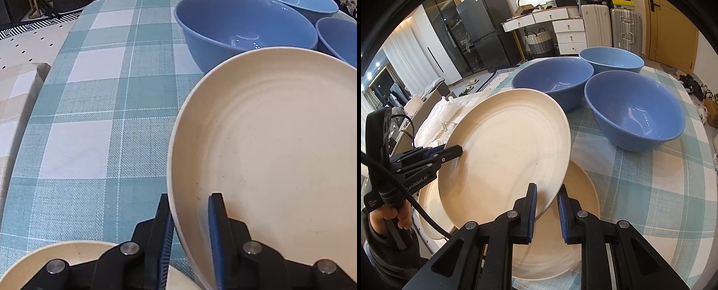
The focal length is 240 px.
Measured from the camera, the checked tablecloth at (87, 111) is 13.0 inches away.
Subtracting the depth of the spot at (250, 115) from that of the spot at (96, 57) gives 8.4 inches.
Looking at the cream plate at (301, 174) and the spot at (102, 162), the one further back is the spot at (102, 162).
Of the spot at (176, 30) and the spot at (320, 87), the one farther from the camera is the spot at (176, 30).
The range from the camera to the spot at (55, 250) is 7.5 inches.
The range from the camera to the spot at (173, 105) is 13.1 inches.
The checked tablecloth at (87, 111) and the cream plate at (301, 174) are 11.2 inches apart.
